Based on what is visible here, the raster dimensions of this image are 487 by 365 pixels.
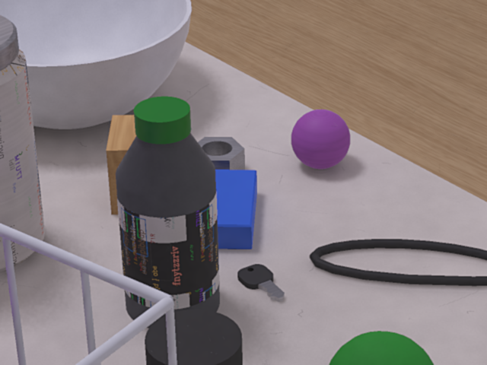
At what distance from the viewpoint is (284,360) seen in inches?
29.00

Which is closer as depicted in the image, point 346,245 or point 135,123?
point 135,123

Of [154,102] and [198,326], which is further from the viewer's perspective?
[154,102]

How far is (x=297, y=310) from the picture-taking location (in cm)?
77.5

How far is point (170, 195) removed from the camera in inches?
28.22

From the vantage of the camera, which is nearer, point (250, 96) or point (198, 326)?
point (198, 326)

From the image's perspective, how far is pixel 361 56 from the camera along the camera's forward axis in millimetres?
2530

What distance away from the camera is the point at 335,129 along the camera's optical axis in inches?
35.10

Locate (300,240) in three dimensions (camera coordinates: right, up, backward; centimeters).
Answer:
(3.5, -3.6, -83.8)

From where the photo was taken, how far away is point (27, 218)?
31.78 inches

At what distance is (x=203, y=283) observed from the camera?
2.473 ft

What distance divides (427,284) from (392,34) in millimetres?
1861

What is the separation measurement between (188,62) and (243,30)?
5.229ft

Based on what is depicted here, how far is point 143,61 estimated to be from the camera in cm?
91.5

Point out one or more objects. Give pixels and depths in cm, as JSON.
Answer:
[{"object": "key", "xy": [260, 280], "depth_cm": 79.5}, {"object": "bowl", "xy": [95, 39], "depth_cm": 104.8}]

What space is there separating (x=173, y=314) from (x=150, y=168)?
0.125 metres

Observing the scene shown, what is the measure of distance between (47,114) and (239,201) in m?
0.163

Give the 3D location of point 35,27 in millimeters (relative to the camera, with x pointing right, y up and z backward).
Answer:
(-160, 119, -1044)
